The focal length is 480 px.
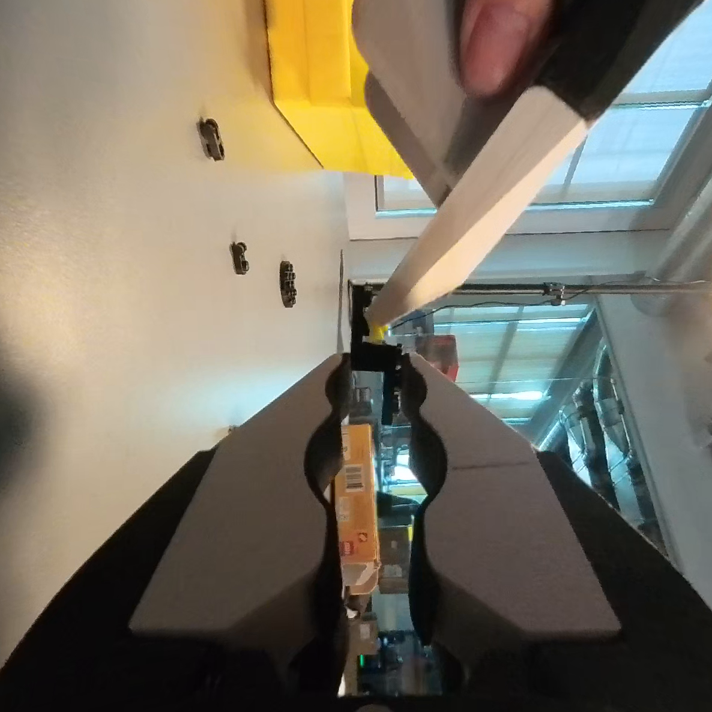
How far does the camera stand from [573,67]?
0.10 metres

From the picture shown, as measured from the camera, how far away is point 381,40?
0.12 metres

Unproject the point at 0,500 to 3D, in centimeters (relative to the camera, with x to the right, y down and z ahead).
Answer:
(-6.4, 2.7, 9.0)

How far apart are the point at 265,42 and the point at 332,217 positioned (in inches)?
13.00

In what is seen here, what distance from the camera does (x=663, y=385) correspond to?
3167mm

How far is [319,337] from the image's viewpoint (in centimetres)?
50.0

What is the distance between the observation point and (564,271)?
11.678 ft

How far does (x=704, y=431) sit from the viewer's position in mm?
2791

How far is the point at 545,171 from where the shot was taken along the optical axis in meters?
0.11

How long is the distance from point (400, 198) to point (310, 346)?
3419 mm

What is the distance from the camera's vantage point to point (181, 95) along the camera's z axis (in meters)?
0.18

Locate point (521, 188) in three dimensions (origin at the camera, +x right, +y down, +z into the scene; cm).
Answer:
(3.7, -3.6, 10.7)

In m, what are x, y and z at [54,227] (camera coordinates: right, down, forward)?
(-0.064, -0.027, 0.111)

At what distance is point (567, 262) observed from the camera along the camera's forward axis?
3592mm

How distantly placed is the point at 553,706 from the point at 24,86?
0.456 ft
